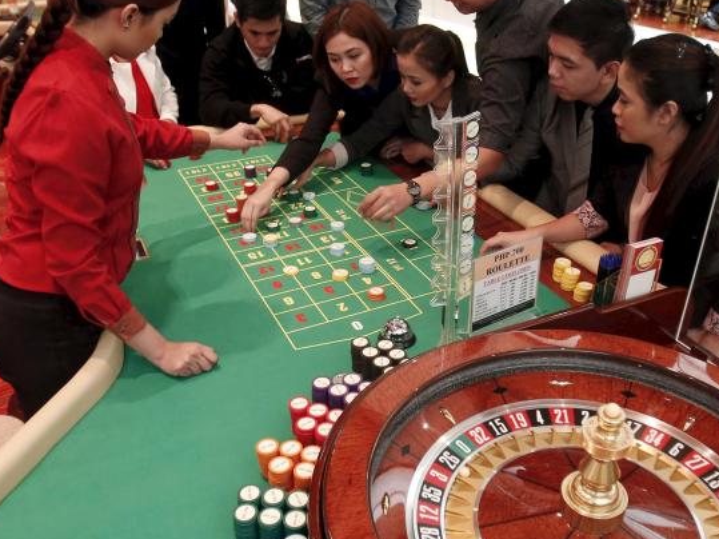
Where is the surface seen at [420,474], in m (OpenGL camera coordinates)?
(0.08, -0.27, -0.96)

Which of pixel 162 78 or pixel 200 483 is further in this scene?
pixel 162 78

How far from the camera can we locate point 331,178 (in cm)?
241

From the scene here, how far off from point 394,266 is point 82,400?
0.77 meters

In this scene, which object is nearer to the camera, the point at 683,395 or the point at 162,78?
the point at 683,395

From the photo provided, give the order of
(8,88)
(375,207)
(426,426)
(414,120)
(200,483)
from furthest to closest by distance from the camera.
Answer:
1. (414,120)
2. (375,207)
3. (8,88)
4. (200,483)
5. (426,426)

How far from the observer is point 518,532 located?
87 cm

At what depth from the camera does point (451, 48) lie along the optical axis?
7.33 feet

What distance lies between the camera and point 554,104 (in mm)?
2087

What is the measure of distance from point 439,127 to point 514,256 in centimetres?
30

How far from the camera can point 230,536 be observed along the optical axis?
3.66 feet

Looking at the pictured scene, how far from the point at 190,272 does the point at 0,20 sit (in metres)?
3.89

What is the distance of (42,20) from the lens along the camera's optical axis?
57.9 inches

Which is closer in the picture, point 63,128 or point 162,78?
point 63,128

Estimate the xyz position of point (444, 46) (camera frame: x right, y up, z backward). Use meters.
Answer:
(0.27, 0.69, -2.20)

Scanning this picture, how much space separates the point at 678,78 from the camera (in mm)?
1595

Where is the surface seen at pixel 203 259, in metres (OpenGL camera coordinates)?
(-0.39, 0.03, -1.92)

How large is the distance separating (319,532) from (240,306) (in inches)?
35.8

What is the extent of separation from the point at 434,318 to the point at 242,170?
3.68ft

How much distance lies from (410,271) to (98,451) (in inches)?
32.2

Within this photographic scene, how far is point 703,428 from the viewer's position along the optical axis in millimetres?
983

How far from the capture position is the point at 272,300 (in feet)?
5.64

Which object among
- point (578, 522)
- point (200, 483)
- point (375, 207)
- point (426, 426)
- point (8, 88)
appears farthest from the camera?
point (375, 207)
